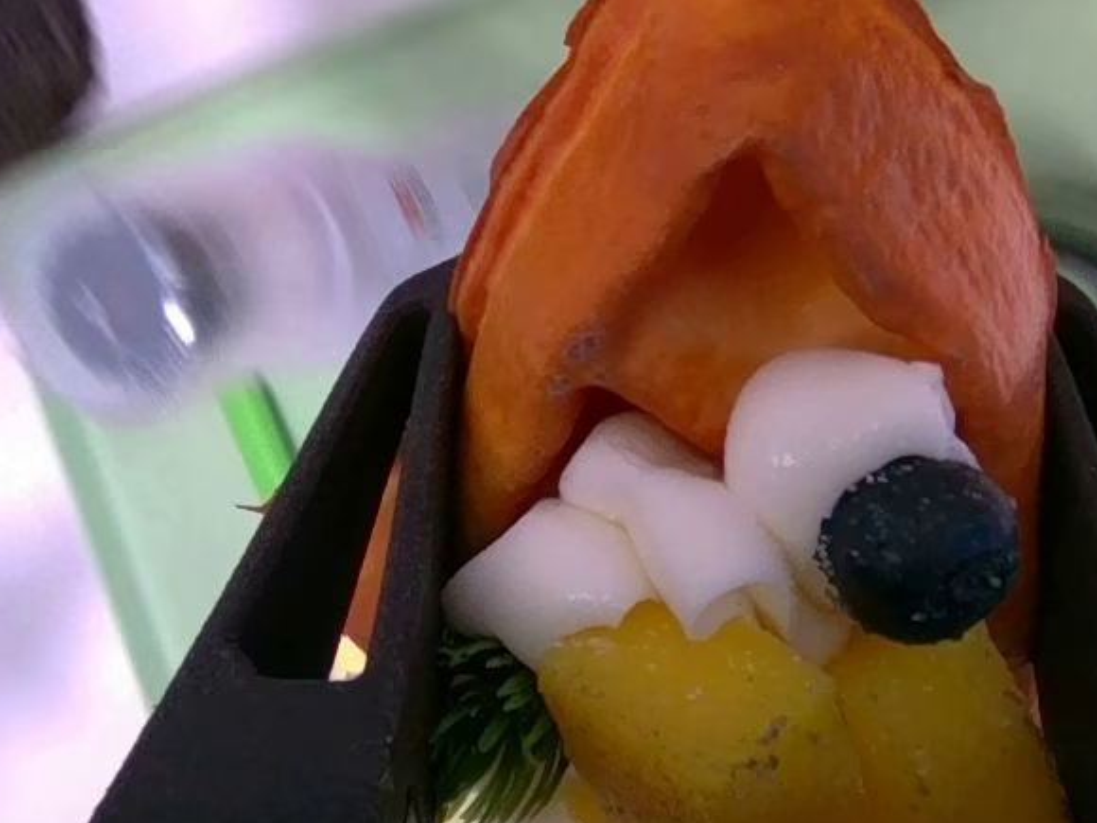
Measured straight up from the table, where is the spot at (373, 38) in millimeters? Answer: approximately 0 mm
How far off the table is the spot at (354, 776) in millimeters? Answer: approximately 227 mm
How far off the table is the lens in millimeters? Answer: approximately 281 mm
